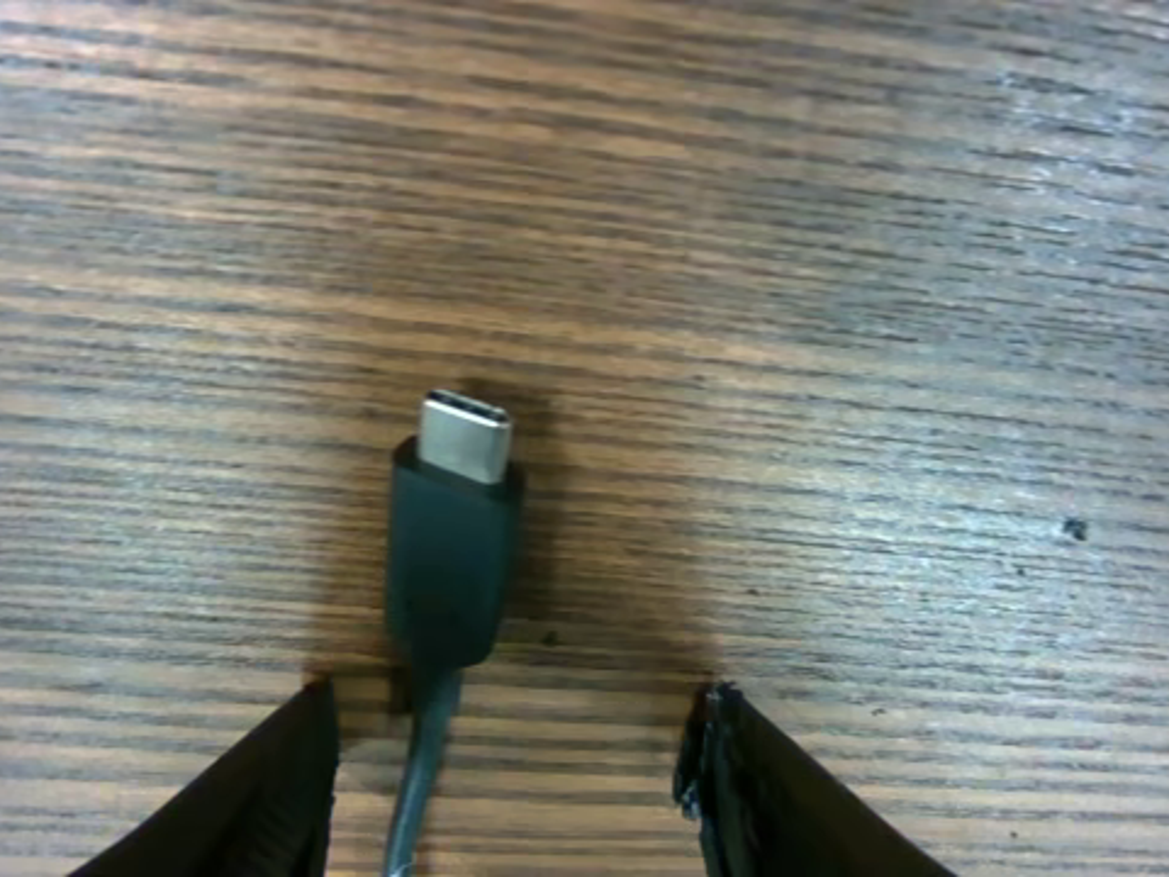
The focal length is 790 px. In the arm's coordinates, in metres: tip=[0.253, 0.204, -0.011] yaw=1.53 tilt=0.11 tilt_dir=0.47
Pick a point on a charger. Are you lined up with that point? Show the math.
Charger: pixel (459, 522)
Where the gripper would land: (518, 711)
Error right in the image ~ -0.006 m
Error up in the image ~ 0.034 m
Image right, in the arm's axes = (cos(yaw), sin(yaw)) = (cos(1.53), sin(1.53)) = (0.041, 0.999)
Image up, in the arm's axes = (-sin(yaw), cos(yaw)) = (-0.999, 0.041)
Move = error right * image right + error up * image up = -0.006 * (0.041, 0.999) + 0.034 * (-0.999, 0.041) = (-0.034, -0.005) m
Target = tip + move = (0.253, 0.204) + (-0.034, -0.005) = (0.219, 0.199) m
Distance to move = sqrt((-0.034)**2 + (-0.005)**2) = 0.034 m
Lined up (within 0.02 m)? 0.034 >= 0.02, so no
